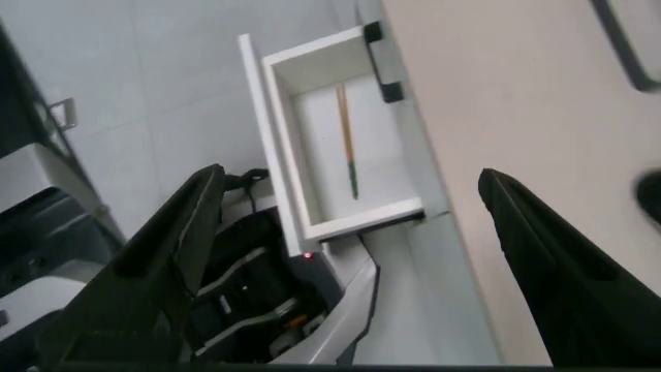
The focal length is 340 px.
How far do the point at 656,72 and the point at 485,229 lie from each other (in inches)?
6.31

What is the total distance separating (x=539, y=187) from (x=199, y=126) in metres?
1.087

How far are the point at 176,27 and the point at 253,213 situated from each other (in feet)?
2.661

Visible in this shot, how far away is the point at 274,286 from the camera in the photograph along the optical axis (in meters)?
0.828

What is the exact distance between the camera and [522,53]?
236mm

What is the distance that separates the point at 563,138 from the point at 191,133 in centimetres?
110.5

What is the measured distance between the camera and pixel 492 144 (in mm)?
228

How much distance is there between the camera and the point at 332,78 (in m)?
0.641

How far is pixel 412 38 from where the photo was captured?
0.245m

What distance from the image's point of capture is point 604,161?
22.0 centimetres

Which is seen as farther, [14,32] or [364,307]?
[14,32]

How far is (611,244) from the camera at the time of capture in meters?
0.211

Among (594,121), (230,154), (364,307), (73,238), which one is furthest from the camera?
(230,154)

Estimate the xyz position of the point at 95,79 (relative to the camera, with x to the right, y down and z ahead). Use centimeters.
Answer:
(-88.2, -40.2, 124.7)

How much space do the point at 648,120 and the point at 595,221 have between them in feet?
0.260

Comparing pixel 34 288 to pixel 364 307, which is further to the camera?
pixel 364 307

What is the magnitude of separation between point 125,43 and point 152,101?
0.901 feet

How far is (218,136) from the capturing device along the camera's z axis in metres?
1.101

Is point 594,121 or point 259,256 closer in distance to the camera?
point 594,121

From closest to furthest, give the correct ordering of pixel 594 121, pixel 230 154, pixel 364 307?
pixel 594 121
pixel 364 307
pixel 230 154

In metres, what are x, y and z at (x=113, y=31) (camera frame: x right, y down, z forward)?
(-0.822, -0.586, 1.255)

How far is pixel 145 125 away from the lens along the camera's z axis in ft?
3.843

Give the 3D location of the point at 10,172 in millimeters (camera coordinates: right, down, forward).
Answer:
(-295, -13, 306)
